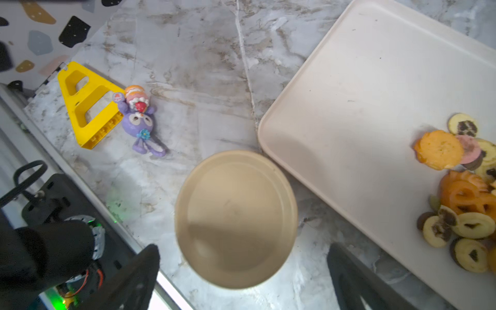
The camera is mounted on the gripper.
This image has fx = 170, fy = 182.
(1) Would shifting the purple plush toy to the left, in the camera's view, reduce its clearance from the beige lid?
Solution: No.
(2) If a caption for this image read 'the purple plush toy is on the left, the beige lid is on the right', would the caption contain an error?
Solution: No.
(3) When a scanner sweeps this picture from top to bottom, does it reach the purple plush toy earlier than the beige lid?
Solution: Yes.
(4) Sliding a ruler held flat across the picture from its bottom edge upward, which of the beige lid or the purple plush toy does the ruler reach first?
Solution: The beige lid.
(5) Relative to the beige lid, does the purple plush toy belong to the foreground or the background of the shot?
Solution: The background.
